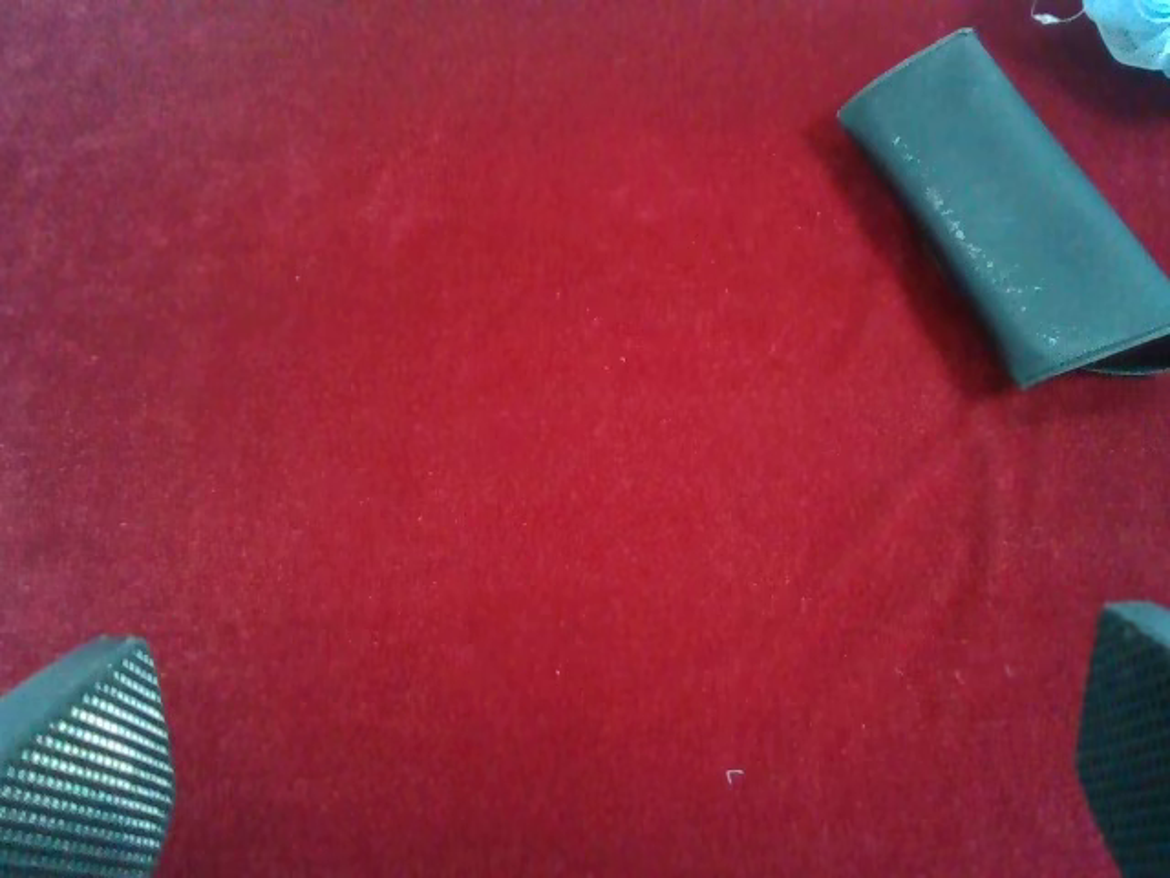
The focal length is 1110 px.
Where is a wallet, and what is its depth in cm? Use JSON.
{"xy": [1070, 293], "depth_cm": 41.9}
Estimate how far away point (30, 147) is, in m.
0.51
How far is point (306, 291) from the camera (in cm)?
46.5
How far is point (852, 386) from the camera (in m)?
0.44
